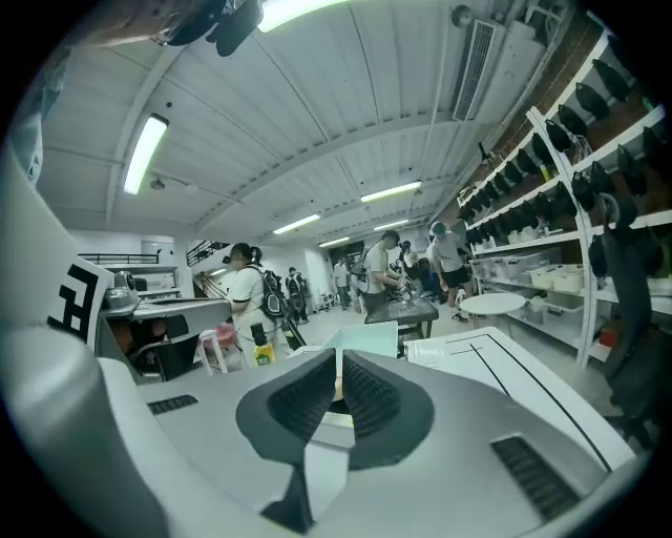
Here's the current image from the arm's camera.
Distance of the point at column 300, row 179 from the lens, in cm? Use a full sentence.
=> In this image, the depth of the point at column 300, row 179 is roughly 267 cm.
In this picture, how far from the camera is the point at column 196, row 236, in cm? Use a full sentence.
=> The z-distance from the camera to the point at column 196, row 236 is 309 cm.
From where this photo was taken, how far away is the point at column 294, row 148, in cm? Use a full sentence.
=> Along the camera's viewing axis, the point at column 294, row 148 is 191 cm out.
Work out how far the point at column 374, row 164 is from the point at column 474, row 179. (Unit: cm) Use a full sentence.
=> The real-world distance between the point at column 374, row 164 and the point at column 474, row 179 is approximately 224 cm.
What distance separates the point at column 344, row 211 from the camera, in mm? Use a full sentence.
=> The point at column 344, row 211 appears at a camera distance of 4125 mm.
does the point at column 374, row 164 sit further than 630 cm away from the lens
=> No
